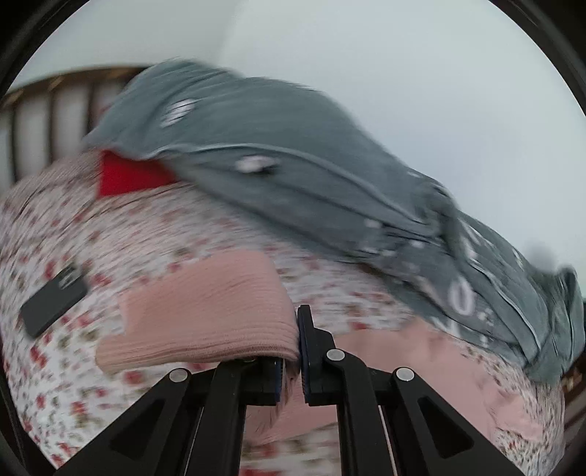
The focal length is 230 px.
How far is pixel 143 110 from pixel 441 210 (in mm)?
714

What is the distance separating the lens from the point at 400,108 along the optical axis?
52.5 centimetres

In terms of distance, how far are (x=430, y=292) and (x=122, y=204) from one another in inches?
27.49

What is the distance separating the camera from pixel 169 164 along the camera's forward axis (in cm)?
47.3

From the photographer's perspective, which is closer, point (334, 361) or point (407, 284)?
point (334, 361)

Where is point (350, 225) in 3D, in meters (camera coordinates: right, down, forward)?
(0.113, -0.053, 0.406)

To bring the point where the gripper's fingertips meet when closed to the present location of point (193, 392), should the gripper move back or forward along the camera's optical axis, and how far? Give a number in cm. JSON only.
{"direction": "back", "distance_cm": 7.2}

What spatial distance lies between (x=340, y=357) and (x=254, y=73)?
3.032 ft

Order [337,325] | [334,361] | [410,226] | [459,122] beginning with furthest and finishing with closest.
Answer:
1. [459,122]
2. [410,226]
3. [337,325]
4. [334,361]

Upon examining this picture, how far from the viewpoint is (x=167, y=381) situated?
0.187ft

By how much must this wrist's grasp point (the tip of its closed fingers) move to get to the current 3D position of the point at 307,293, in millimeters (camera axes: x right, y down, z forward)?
(31, 31, 251)

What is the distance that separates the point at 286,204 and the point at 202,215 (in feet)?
0.642

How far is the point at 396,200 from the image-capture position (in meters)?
0.411

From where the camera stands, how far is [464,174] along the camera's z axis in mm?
527

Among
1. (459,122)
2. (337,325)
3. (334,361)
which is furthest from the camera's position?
(459,122)

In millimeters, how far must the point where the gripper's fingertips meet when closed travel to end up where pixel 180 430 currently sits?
93

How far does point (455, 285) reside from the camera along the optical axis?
1.224ft

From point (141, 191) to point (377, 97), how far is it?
732 millimetres

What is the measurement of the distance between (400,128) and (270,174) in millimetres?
478

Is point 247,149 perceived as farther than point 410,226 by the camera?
No

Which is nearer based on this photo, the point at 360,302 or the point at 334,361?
the point at 334,361

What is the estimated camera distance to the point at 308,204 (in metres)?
0.405

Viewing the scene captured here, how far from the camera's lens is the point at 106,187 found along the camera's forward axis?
15.94 inches

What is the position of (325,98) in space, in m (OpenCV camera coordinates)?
(0.089, -0.392, 0.464)

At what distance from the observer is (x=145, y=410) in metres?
0.044

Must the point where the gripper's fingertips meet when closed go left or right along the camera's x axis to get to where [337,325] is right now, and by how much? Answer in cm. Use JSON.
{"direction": "right", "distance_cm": 7.7}

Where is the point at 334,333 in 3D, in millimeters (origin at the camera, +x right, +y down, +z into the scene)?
(69, 122, 329)
